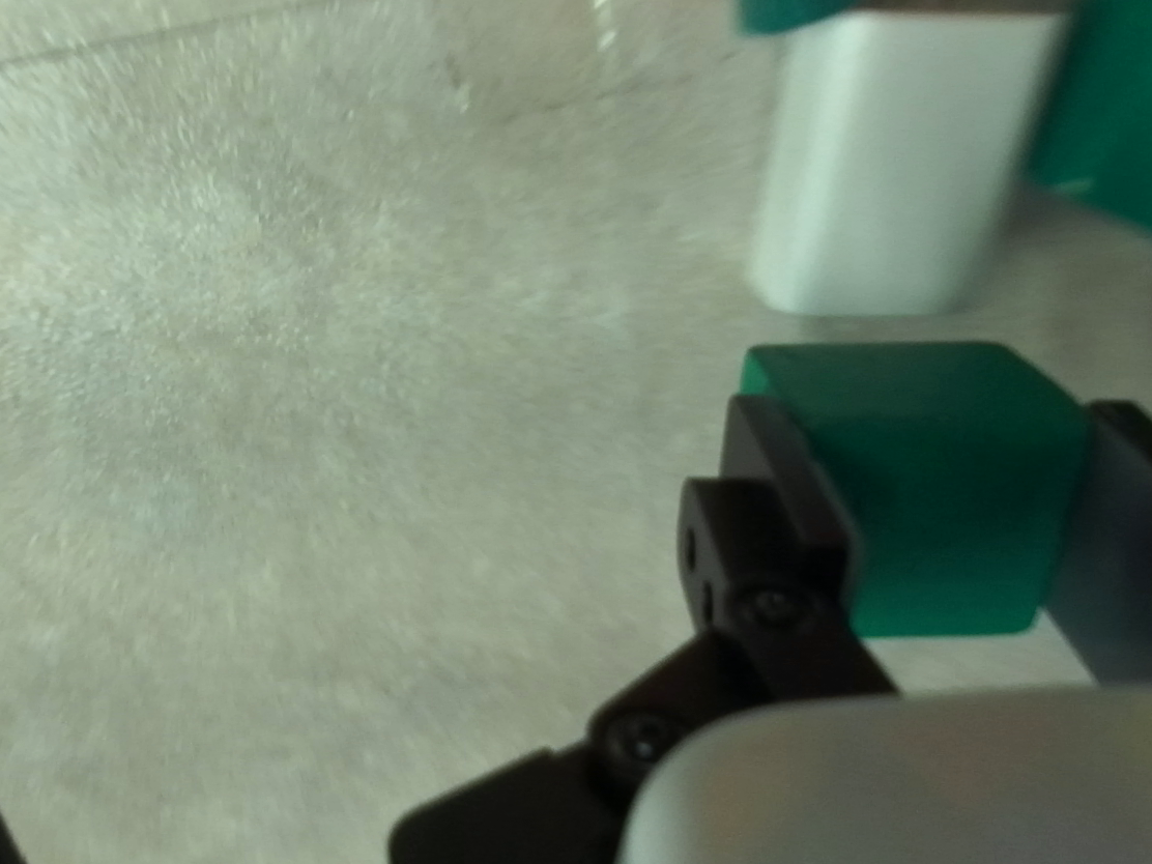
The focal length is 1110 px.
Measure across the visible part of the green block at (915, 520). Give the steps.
Actual size ≈ 4.4 cm
Edge pixels: (914, 343), (917, 635)
Size in pixels = √((917 - 914)² + (635 - 343)²) = 292 px
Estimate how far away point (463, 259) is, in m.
0.217
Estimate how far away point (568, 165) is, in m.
0.210
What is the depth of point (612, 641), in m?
0.269
